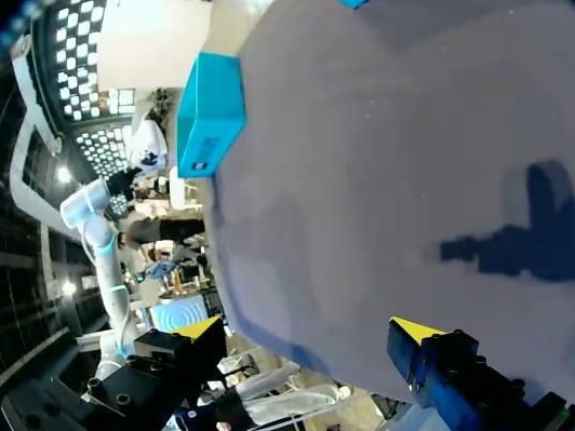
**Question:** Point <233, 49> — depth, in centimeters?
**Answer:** around 65.8 cm

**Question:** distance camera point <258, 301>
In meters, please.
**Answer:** around 0.622 m

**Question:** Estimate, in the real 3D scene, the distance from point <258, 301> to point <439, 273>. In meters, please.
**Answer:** around 0.518 m

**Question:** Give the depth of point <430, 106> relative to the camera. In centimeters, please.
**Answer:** around 20.3 cm

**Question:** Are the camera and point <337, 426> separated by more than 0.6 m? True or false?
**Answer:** true

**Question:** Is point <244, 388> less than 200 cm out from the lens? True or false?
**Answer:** true

